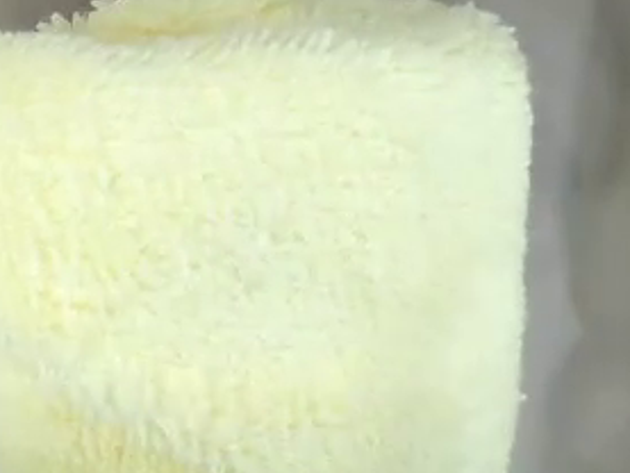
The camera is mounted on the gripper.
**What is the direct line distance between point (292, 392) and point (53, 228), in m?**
about 0.030 m

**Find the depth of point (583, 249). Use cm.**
about 18.1 cm

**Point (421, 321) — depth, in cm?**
about 8.8 cm

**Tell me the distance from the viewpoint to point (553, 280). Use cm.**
about 18.2 cm

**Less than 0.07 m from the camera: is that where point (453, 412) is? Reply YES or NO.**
NO

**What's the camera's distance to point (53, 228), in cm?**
about 7.9 cm

